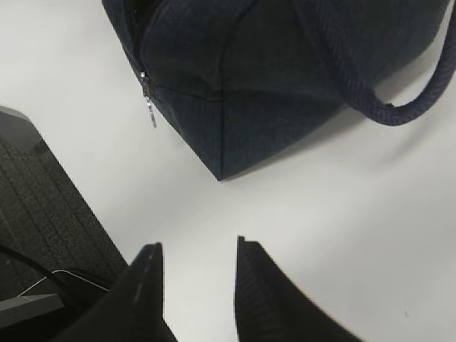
Given the fingertips' 30 cm straight-line range, does the zipper slider near (145,78) lie out of range? Yes or no?
Answer: No
With respect to the bag near (245,75), is the zipper slider near (145,78) on the right or the left as seen in the photo?
Answer: Left
If the gripper were moved 5.9 cm forward, would its fingertips stop short of the bag near (245,75)? Yes or no?
Answer: Yes
